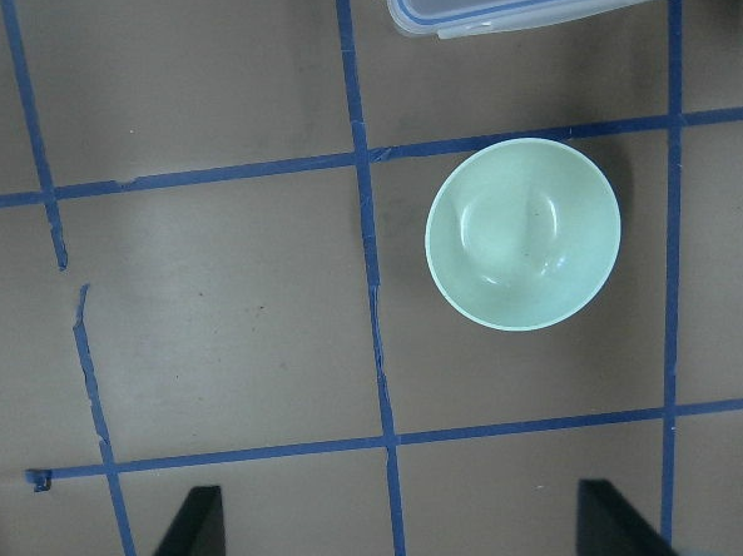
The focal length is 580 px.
Tool tip moves 13 cm along its heading. Still short of the green bowl located at [524, 222] afterwards? Write 1 for yes and 0 for no. -> 1
Is the green bowl located at [524, 222] leftward or rightward of the gripper? -> right
